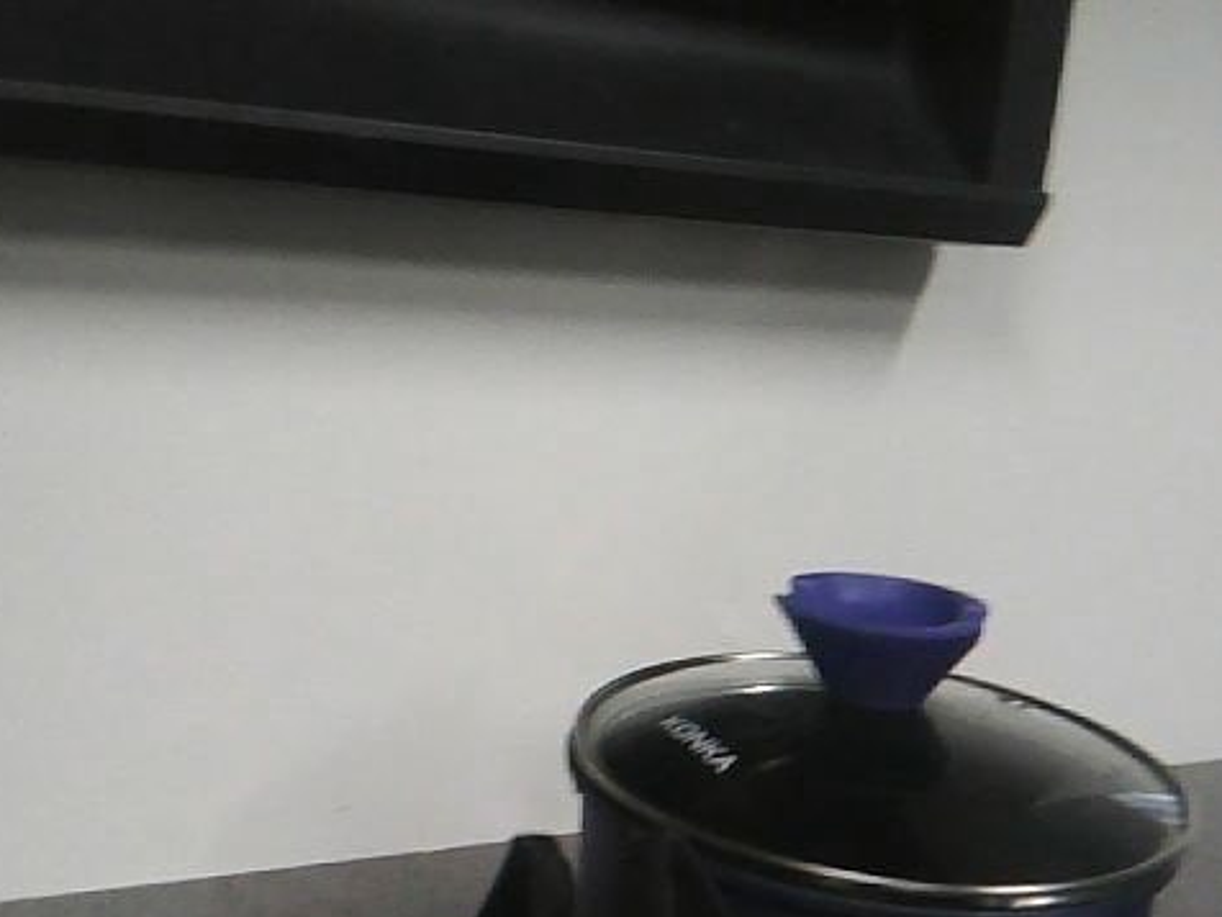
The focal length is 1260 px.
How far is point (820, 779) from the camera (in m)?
0.333
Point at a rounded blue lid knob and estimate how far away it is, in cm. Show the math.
Pixel: (881, 635)
Opposite edges: (794, 627), (962, 655)
Apparent span = sqrt((962 - 794)^2 + (655 - 627)^2) = 170 px
Physical span: about 4.5 cm
Distance from the camera = focal length * physical span / apparent span = 1260 * 4.5 / 170 = 33.4 cm
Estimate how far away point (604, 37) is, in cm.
52.6
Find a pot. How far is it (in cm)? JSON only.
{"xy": [943, 854], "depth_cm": 29.9}
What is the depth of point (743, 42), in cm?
55.7
